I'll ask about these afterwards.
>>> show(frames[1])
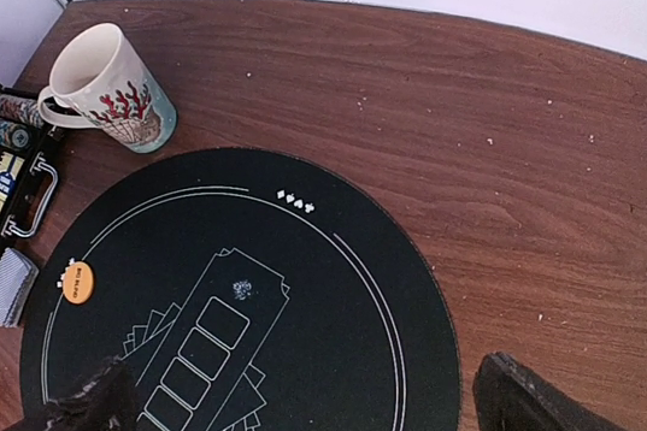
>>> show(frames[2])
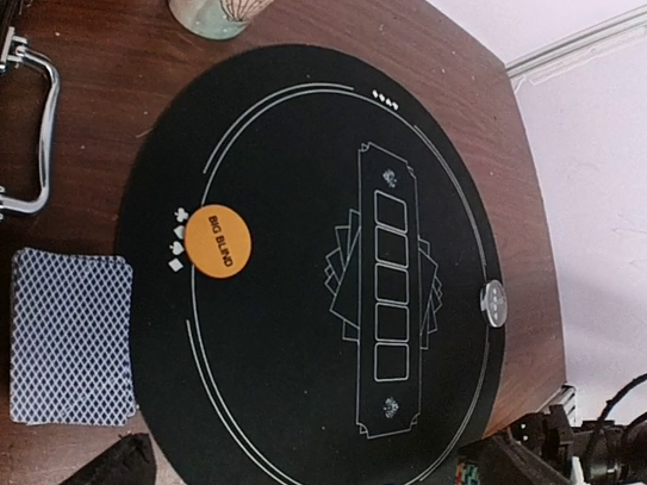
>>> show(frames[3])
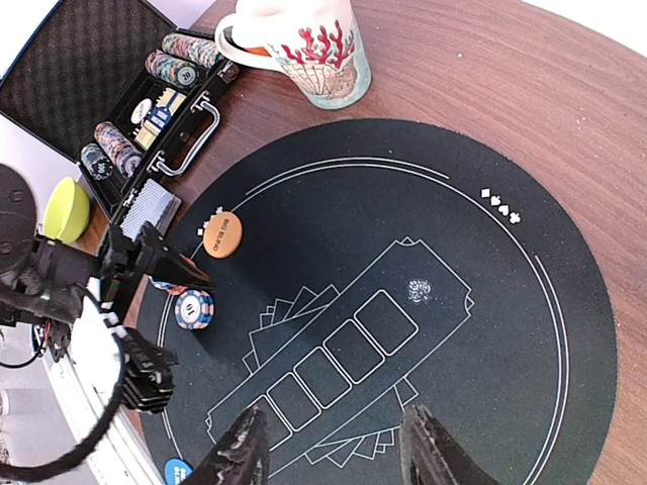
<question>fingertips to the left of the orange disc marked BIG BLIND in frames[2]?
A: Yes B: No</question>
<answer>B</answer>
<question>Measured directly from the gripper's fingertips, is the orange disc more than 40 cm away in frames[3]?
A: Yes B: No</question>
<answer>B</answer>
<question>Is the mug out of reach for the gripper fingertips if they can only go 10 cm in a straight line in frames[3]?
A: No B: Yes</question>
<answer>B</answer>
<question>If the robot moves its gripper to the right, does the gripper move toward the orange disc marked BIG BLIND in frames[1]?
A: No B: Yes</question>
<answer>A</answer>
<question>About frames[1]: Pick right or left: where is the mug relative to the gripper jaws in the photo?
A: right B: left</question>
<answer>B</answer>
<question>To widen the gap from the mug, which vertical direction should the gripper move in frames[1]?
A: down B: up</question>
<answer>A</answer>
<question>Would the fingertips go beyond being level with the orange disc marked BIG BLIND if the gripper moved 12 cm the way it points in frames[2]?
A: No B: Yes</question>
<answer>A</answer>
